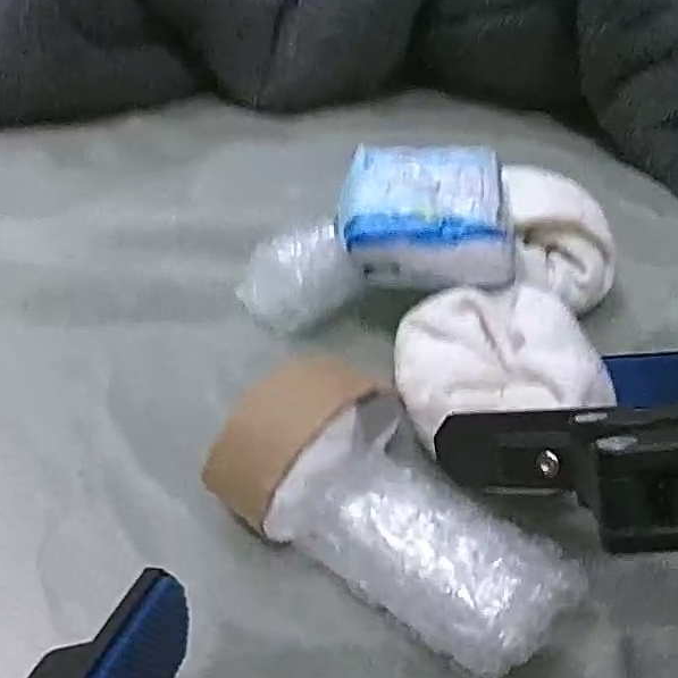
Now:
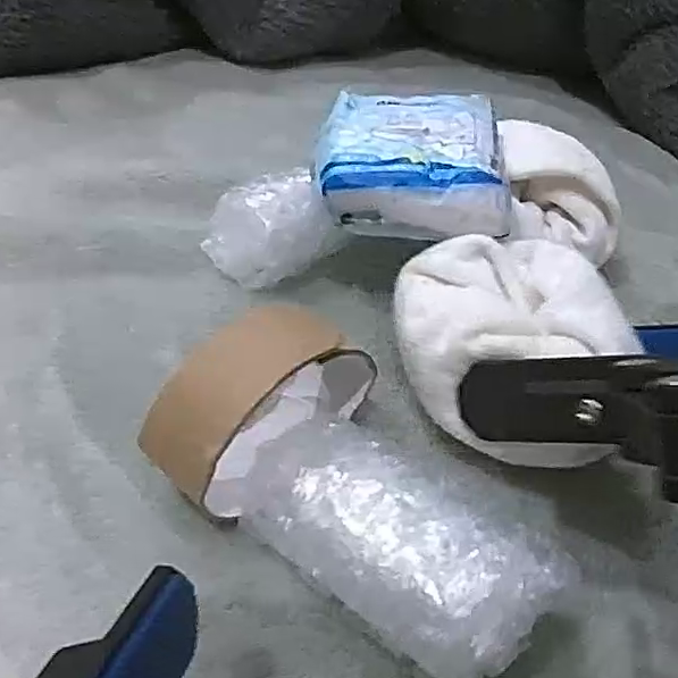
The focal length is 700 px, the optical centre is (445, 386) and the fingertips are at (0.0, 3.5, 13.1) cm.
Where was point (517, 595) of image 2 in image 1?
[536, 595]
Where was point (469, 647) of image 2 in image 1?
[497, 641]
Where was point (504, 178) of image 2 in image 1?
[509, 228]
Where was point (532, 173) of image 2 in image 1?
[534, 219]
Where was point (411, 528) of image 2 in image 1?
[444, 542]
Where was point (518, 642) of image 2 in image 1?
[538, 636]
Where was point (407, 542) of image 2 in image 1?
[441, 553]
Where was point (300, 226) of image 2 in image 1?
[327, 276]
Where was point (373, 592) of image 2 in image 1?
[413, 598]
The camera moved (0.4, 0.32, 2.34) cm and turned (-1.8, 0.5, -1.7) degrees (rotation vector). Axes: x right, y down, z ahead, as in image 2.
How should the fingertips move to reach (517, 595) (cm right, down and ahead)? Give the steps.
Match in image 1: (536, 595)
Lens distortion: too large to triangulate
Depth: about 12.9 cm
Right of the camera: about 1.4 cm
Down from the camera: about 4.0 cm
Offset = (right, down, depth) - fingertips = (1.4, 4.0, 12.9) - (0.0, 3.5, 13.1) = (1.4, 0.5, -0.2) cm
Between the fingers? yes
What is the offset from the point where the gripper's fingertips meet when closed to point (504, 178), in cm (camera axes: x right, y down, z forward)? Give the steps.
Match in image 1: (509, 228)
Lens distortion: too large to triangulate
Depth: about 20.8 cm
Right of the camera: about 1.8 cm
Down from the camera: about -6.4 cm
Offset = (right, down, depth) - fingertips = (1.8, -6.4, 20.8) - (0.0, 3.5, 13.1) = (1.8, -9.9, 7.7) cm
Between the fingers? no
